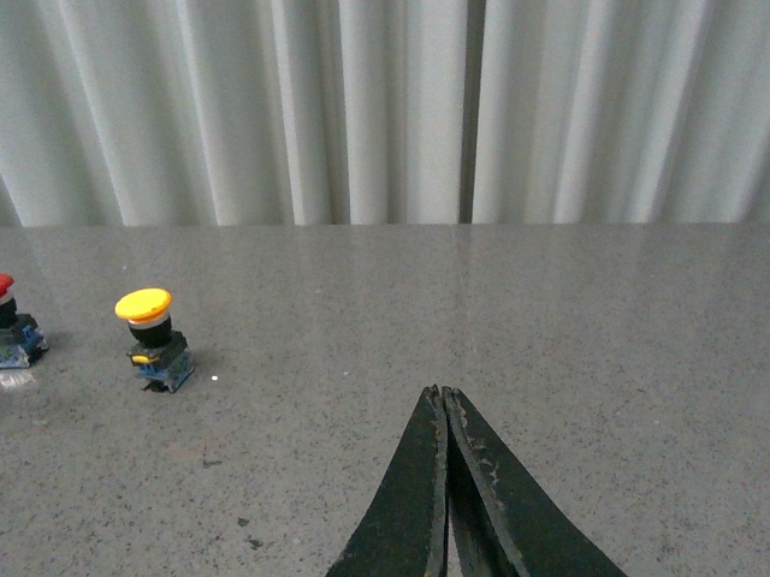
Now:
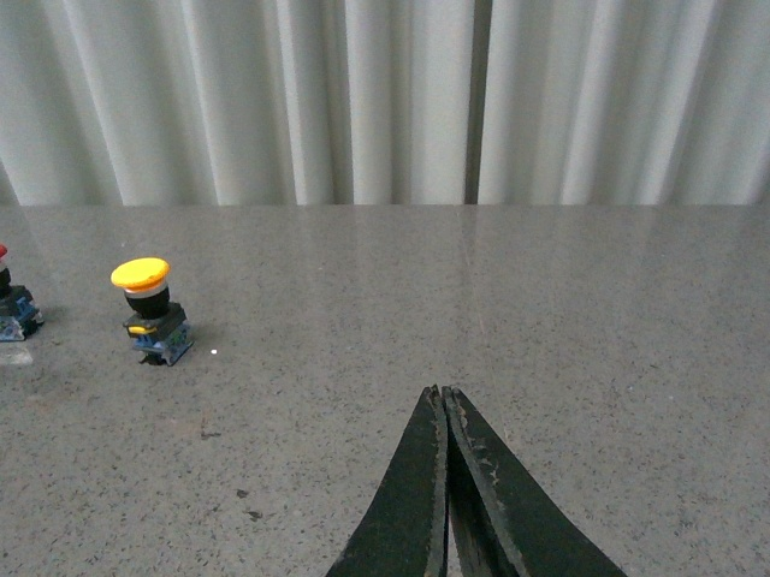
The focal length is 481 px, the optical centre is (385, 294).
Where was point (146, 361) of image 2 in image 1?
[148, 388]
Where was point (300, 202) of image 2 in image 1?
[297, 222]
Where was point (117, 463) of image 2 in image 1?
[122, 492]
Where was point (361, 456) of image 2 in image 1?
[357, 483]
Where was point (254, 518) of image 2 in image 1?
[254, 547]
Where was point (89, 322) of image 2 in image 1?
[93, 348]
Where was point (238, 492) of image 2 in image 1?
[239, 520]
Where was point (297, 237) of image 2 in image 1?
[295, 258]
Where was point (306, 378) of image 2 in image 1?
[304, 404]
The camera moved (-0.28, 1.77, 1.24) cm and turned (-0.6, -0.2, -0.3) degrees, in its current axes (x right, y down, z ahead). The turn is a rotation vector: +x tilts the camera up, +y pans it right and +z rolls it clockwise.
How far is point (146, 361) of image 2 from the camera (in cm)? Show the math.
Match in image 1: (148, 388)
Lens distortion: small
Corrected for the turn = (148, 388) rotated by (0.6, 0.2, 0.3) degrees = (150, 381)
Disparity in y = 381 - 361 = 20 px
Pixels from centre = 381 - 294 = 87 px
Depth = (focal length × move down - pixels from centre × move ahead) / disparity = (481 × 1.77 - 87 × 1.24) / 20 = (851.37 - 107.88) / 20 = 743.49 / 20 = 37.2 cm
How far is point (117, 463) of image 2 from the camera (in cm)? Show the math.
Match in image 1: (122, 492)
Lens distortion: small
Corrected for the turn = (122, 492) rotated by (0.6, 0.2, 0.3) degrees = (124, 484)
Disparity in y = 484 - 463 = 21 px
Pixels from centre = 484 - 294 = 190 px
Depth = (focal length × move down - pixels from centre × move ahead) / disparity = (481 × 1.77 - 190 × 1.24) / 21 = (851.37 - 235.6) / 21 = 615.77 / 21 = 29.3 cm
